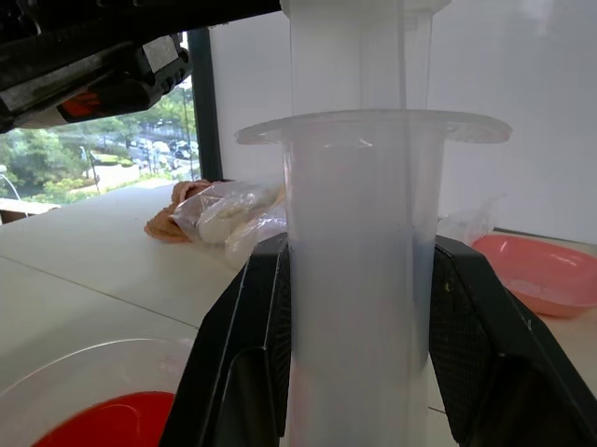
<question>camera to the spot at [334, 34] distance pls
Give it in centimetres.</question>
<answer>8.3 cm</answer>
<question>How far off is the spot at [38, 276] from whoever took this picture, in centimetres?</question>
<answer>46.1 cm</answer>
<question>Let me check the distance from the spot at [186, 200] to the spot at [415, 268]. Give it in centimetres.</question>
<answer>45.4 cm</answer>
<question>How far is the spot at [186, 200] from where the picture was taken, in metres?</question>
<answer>0.496 m</answer>
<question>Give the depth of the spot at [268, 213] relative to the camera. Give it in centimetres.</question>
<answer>45.9 cm</answer>
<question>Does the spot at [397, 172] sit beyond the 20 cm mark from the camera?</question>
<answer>no</answer>
